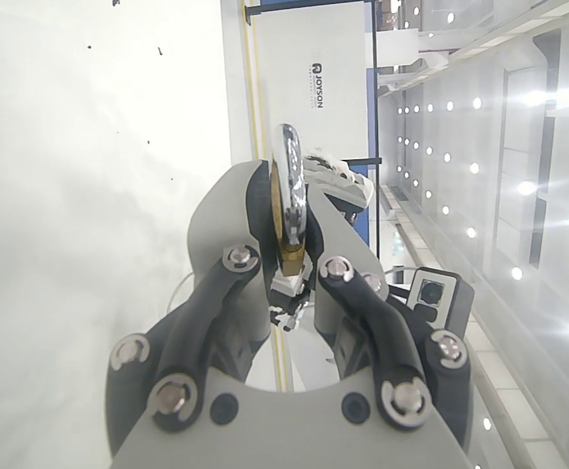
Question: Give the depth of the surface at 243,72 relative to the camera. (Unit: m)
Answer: roughly 2.67 m

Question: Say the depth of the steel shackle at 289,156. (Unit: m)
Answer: roughly 0.10 m

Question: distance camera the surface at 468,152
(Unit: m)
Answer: roughly 5.35 m

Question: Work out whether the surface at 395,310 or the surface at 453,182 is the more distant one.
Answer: the surface at 453,182

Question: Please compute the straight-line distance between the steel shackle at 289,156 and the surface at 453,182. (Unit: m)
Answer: roughly 6.76 m

